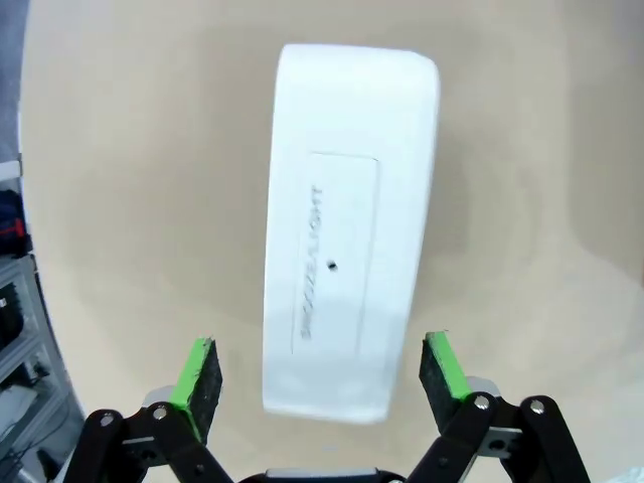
(1) What distance separates the table at pixel (543, 152) from the grey-screen digital clock at pixel (347, 200)? A rough figure will do.
Solution: about 14 centimetres
(2) What distance separates point (510, 173) from point (622, 107)? A rough figure will do.
Solution: about 10 centimetres
(3) What distance separates point (389, 75) from point (398, 253)? A rough figure will do.
Solution: about 5 centimetres
(4) What distance separates point (467, 225) from point (520, 20)? A rough figure will do.
Solution: about 12 centimetres
